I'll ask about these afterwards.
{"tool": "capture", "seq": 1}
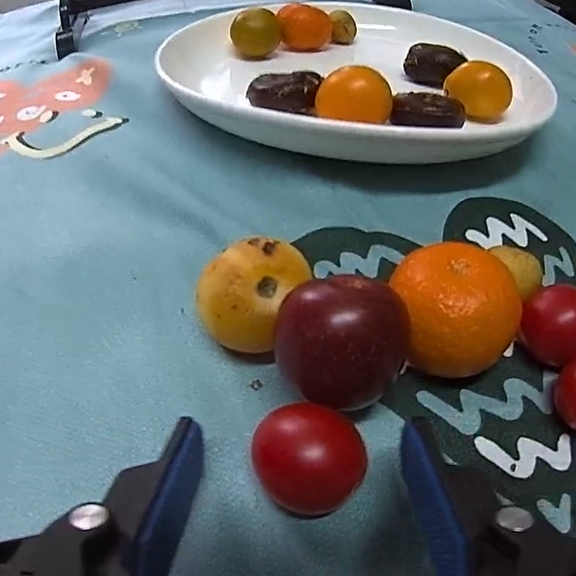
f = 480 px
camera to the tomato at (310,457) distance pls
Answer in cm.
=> 11.3
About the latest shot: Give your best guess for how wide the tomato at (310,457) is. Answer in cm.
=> 2.8
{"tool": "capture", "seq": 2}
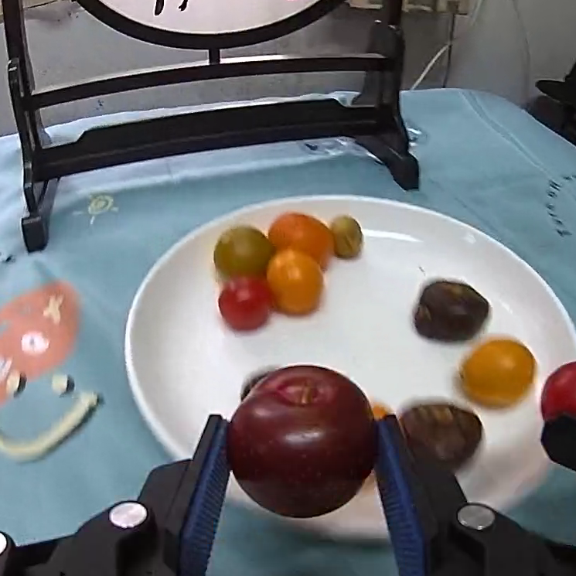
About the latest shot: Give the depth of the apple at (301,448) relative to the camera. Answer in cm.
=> 10.3
